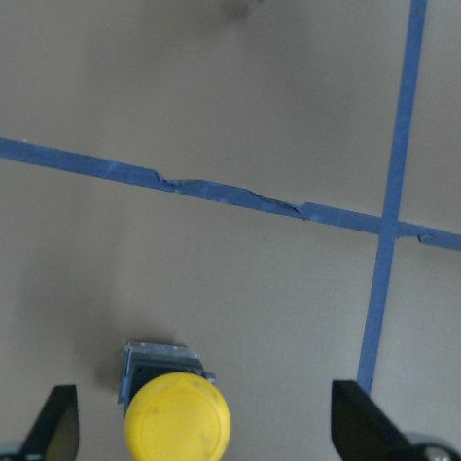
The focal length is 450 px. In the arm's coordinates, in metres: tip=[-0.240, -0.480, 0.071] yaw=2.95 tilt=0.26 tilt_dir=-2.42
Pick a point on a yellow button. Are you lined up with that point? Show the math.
Yellow button: pixel (176, 420)
Where the gripper would land: (199, 393)
Error right in the image ≈ -0.008 m
Error up in the image ≈ -0.009 m
Image right, in the arm's axes = (cos(yaw), sin(yaw)) = (cos(2.95), sin(2.95)) = (-0.982, 0.190)
Image up, in the arm's axes = (-sin(yaw), cos(yaw)) = (-0.190, -0.982)
Move = error right × image right + error up × image up = -0.008 × (-0.982, 0.190) + (-0.009) × (-0.190, -0.982) = (0.010, 0.007) m
New position = tip + move = (-0.240, -0.480) + (0.010, 0.007) = (-0.230, -0.473) m
Length of the move = √(0.010² + 0.007²) = 0.012 m
Lined up (within 0.02 m)? 0.012 < 0.02, so yes
